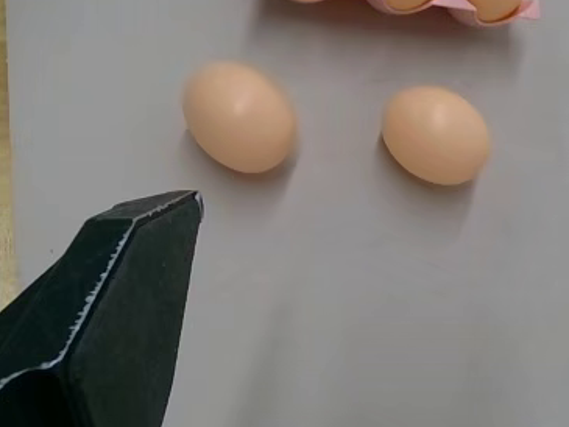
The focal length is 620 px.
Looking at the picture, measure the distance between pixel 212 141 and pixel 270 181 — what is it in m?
0.033

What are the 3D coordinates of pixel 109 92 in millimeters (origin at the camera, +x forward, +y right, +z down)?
(264, -72, -51)

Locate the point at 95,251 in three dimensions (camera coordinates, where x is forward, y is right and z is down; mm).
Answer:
(72, -21, 4)

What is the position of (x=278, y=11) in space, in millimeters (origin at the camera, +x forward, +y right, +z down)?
(290, -3, -96)

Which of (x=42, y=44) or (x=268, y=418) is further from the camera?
(x=42, y=44)

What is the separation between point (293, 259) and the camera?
9.66 inches

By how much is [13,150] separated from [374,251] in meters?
0.148

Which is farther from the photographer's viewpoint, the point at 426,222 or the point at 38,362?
the point at 426,222

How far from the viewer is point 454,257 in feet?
0.828

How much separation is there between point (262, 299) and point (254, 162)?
0.171 feet

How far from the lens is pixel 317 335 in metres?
0.236

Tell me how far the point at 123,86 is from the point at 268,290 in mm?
107

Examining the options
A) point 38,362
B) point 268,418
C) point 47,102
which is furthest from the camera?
point 47,102

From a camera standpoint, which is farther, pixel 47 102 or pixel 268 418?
pixel 47 102

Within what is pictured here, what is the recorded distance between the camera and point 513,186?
0.879 ft

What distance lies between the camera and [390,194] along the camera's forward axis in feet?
0.854

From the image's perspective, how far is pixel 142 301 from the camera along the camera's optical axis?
0.077 metres

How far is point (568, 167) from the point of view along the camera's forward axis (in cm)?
27.6

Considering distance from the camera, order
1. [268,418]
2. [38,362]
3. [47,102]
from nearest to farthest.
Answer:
1. [38,362]
2. [268,418]
3. [47,102]

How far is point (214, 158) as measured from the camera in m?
0.241

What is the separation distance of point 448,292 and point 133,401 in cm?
19.2

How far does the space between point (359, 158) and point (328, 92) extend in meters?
0.035

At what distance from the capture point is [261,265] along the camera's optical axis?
0.243m
